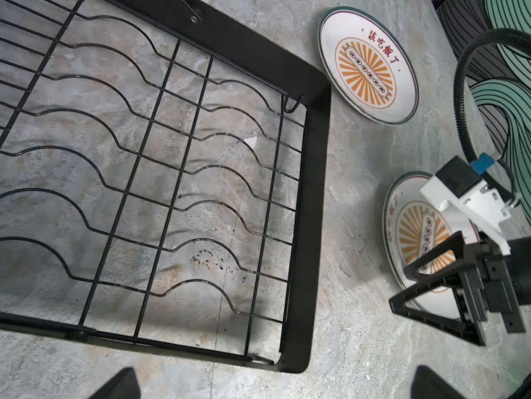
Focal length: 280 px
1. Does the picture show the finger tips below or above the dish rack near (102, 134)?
below
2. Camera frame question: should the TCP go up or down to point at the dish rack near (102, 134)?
up
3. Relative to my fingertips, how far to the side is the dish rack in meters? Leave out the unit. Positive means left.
0.150
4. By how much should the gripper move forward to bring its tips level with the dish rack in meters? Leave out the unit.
0.195
